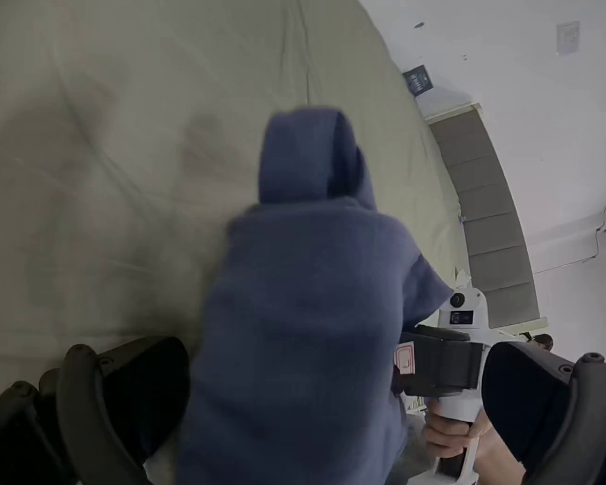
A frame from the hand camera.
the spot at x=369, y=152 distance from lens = 0.289 meters
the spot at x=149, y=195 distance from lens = 0.085 meters
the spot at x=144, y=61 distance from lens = 0.084 meters
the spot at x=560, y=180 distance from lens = 1.821 meters
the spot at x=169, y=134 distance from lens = 0.094 meters
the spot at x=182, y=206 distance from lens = 0.095 meters
